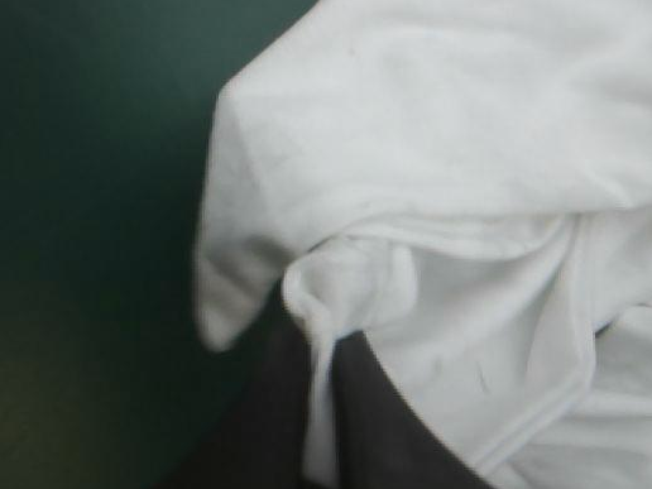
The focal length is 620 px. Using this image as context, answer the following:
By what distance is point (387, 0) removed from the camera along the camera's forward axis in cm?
19.3

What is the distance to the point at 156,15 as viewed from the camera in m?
0.200

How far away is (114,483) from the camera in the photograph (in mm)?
216

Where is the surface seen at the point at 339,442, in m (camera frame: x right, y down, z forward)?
(0.002, 0.027, 0.088)

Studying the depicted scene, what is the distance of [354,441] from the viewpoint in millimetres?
80

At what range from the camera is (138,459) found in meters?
0.217

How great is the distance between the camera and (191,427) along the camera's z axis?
0.219 metres

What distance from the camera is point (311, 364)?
102 millimetres

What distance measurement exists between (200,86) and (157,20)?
25 millimetres

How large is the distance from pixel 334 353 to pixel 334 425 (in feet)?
0.040

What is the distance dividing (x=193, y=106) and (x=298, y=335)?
11.8 cm

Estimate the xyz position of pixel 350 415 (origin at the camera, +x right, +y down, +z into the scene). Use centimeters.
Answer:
(0.3, 2.3, 8.7)

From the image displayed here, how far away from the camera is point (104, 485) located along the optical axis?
0.707 feet

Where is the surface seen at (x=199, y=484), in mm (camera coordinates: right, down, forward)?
(-14, 26, 70)

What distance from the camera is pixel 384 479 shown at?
0.235 feet
